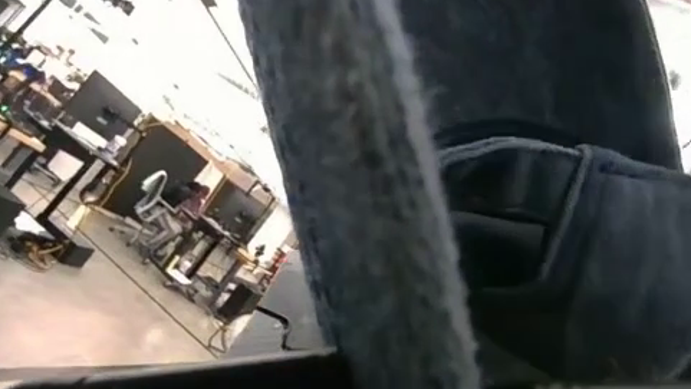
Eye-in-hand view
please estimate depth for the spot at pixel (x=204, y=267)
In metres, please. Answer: 3.88 m, roughly.
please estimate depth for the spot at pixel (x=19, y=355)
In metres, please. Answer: 2.09 m, roughly.
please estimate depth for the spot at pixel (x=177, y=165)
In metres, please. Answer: 3.73 m, roughly.
